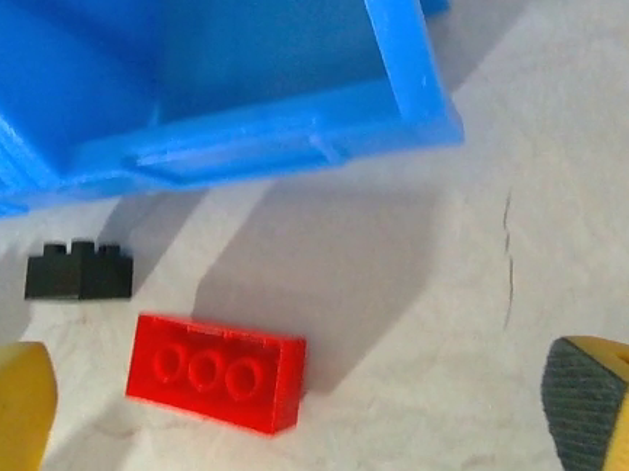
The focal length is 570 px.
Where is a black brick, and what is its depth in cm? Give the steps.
Pixel: (80, 271)
Opposite edges: (26, 270), (132, 270)
Span in the image = 132 - 26 = 106 px
Real span ≈ 4.3 cm
Distance from the camera = focal length × real span / span in the image = 570 × 4.3 / 106 = 23.1 cm
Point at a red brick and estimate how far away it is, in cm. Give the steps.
Pixel: (217, 371)
Opposite edges: (131, 361), (302, 389)
Span in the image = √((302 - 131)² + (389 - 361)²) = 173 px
Real span ≈ 6.6 cm
Distance from the camera = focal length × real span / span in the image = 570 × 6.6 / 173 = 21.7 cm
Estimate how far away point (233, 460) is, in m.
0.21
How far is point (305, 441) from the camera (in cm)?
20.5
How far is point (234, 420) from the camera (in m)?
0.20
